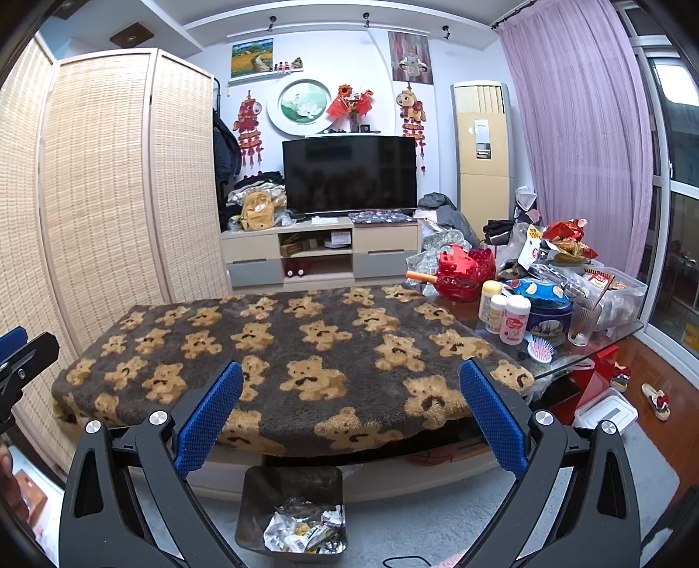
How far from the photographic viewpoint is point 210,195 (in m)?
1.21

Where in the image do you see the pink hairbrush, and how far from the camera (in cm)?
[540, 350], 46.7 cm

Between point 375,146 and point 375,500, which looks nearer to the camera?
point 375,500

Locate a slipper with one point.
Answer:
(655, 400)

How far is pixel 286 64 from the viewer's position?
5.664ft

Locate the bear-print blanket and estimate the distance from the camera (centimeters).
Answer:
[284, 350], 55.7 centimeters

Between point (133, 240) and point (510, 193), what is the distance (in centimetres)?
234.3

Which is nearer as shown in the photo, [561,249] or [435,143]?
[561,249]

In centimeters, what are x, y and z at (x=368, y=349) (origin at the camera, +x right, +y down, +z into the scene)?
(4.2, 12.9, 54.8)

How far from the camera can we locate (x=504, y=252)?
798 millimetres

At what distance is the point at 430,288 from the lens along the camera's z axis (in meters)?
0.84

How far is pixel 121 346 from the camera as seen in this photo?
539mm

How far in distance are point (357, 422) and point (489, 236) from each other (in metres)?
1.79

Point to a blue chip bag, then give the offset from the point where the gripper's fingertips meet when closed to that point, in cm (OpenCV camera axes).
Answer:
(540, 291), offset (43.9, -2.8, 37.5)

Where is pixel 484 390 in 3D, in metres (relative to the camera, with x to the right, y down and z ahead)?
(0.052, 0.040, 0.089)

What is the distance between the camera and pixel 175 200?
948mm

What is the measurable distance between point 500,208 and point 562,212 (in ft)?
1.70

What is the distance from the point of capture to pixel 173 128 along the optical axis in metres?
0.83

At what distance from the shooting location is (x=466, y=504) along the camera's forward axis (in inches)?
19.02

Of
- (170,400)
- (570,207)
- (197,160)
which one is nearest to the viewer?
(170,400)

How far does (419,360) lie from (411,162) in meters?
1.97
